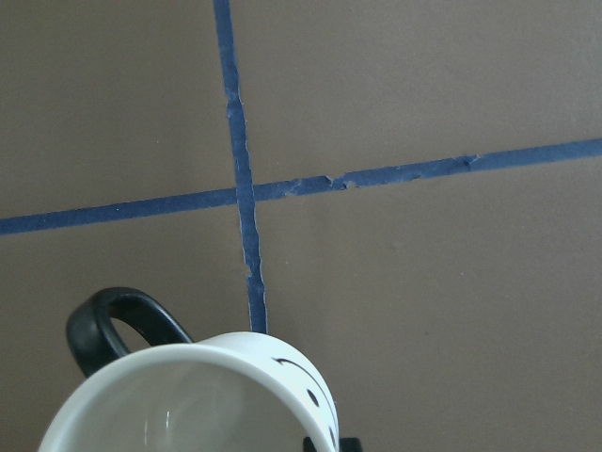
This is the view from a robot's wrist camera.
### what is distance of point (27, 394) to the camera
Report lengths in cm. A rough figure will do. Number only.
24

### How far is point (345, 41) from point (36, 438), in cm? A rough figure will do. Number only.
28

### what's the real distance point (70, 360) to point (527, 228)
Report lengths in cm. A rough figure will do. Number only.
26

### Give an estimate of the distance between point (440, 339) and point (27, 394). Report lengths in cm. A rough figure will do. Number only.
23

### Depth of point (527, 228) from the viewer, in cm? A rough figure will do. Number only.
24

